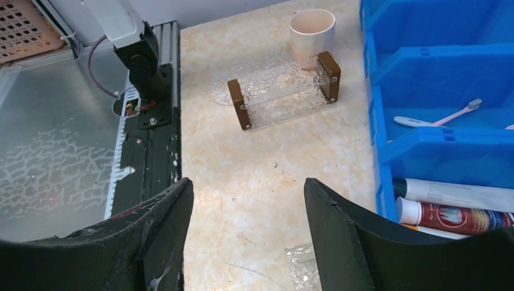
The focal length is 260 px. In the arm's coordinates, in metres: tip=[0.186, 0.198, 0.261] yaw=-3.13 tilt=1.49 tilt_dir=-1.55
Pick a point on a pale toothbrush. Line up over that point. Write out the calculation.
Pale toothbrush: at (473, 105)
Going straight down, the gripper lands at: (278, 271)
Offset right in the image ~ 0.329 m
Offset up in the image ~ 0.225 m
Image right, in the arm's axes = (cos(yaw), sin(yaw)) = (cos(-3.13), sin(-3.13)) = (-1.000, -0.012)
Image up, in the arm's axes = (-sin(yaw), cos(yaw)) = (0.012, -1.000)
Move = offset right * image right + offset up * image up = 0.329 * (-1.000, -0.012) + 0.225 * (0.012, -1.000) = (-0.326, -0.229) m
Target = tip + move = (0.186, 0.198) + (-0.326, -0.229) = (-0.140, -0.031) m
Distance to move = sqrt((-0.326)**2 + (-0.229)**2) = 0.398 m
Lined up already (within 0.02 m)? 0.398 >= 0.02, so no
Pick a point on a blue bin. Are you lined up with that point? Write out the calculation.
Blue bin: at (457, 153)
Going straight down, the gripper lands at: (278, 271)
Offset right in the image ~ 0.226 m
Offset up in the image ~ 0.103 m
Image right, in the arm's axes = (cos(yaw), sin(yaw)) = (cos(-3.13), sin(-3.13)) = (-1.000, -0.012)
Image up, in the arm's axes = (-sin(yaw), cos(yaw)) = (0.012, -1.000)
Move = offset right * image right + offset up * image up = 0.226 * (-1.000, -0.012) + 0.103 * (0.012, -1.000) = (-0.225, -0.106) m
Target = tip + move = (0.186, 0.198) + (-0.225, -0.106) = (-0.039, 0.092) m
Distance to move = sqrt((-0.225)**2 + (-0.106)**2) = 0.249 m
Lined up (within 0.02 m)? 0.249 >= 0.02, so no
